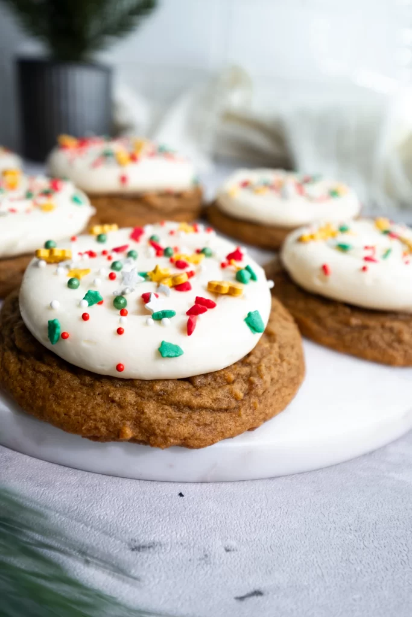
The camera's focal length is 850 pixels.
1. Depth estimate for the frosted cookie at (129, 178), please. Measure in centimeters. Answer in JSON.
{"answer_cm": 38.9}
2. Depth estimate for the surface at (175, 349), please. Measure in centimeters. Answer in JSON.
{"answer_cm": 26.3}
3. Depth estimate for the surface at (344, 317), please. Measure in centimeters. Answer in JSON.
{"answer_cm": 31.0}
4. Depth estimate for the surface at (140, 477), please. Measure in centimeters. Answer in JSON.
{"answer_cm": 27.2}
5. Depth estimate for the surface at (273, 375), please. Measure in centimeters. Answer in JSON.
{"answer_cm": 28.0}
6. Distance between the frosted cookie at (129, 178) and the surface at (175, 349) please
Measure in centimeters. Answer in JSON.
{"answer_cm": 14.8}
